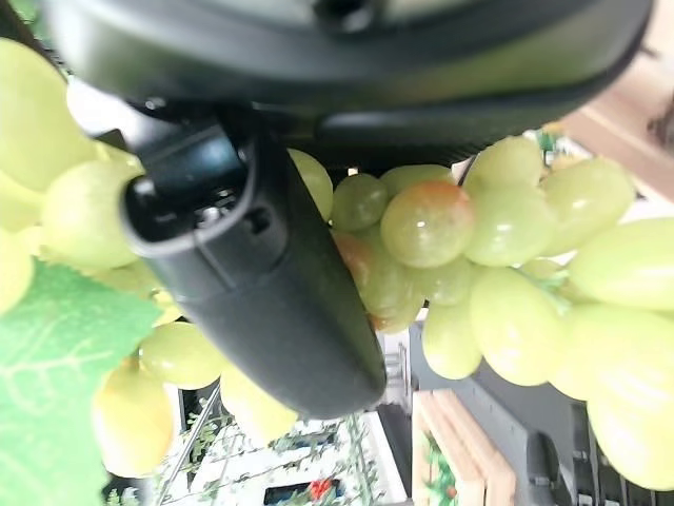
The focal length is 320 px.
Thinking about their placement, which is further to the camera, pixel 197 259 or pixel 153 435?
pixel 153 435

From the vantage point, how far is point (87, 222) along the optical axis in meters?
0.065

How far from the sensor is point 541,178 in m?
0.098

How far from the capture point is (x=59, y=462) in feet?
0.213

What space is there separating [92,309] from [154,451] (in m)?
0.049

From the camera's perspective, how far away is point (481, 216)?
8.6 centimetres

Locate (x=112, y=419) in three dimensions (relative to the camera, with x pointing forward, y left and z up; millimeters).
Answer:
(83, 59, -42)

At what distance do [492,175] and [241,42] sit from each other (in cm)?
7.8

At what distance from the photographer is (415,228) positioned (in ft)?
0.267

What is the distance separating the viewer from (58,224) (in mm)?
66

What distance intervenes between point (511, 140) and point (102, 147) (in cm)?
10.6

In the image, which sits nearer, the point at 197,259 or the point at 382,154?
the point at 197,259

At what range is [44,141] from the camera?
0.222 ft

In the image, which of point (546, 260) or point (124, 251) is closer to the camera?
point (124, 251)

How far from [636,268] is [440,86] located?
0.220ft

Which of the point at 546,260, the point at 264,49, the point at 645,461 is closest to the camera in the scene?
the point at 264,49

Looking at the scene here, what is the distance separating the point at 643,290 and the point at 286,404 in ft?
0.294

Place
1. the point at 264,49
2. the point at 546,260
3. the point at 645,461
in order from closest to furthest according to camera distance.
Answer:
1. the point at 264,49
2. the point at 645,461
3. the point at 546,260

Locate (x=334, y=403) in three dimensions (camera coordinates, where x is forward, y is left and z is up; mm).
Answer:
(81, 0, -36)

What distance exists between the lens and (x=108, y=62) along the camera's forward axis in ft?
0.145

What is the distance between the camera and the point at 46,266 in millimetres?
67

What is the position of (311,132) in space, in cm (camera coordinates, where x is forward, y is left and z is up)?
(6.3, 0.5, 2.6)

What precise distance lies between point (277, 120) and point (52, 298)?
0.201 ft
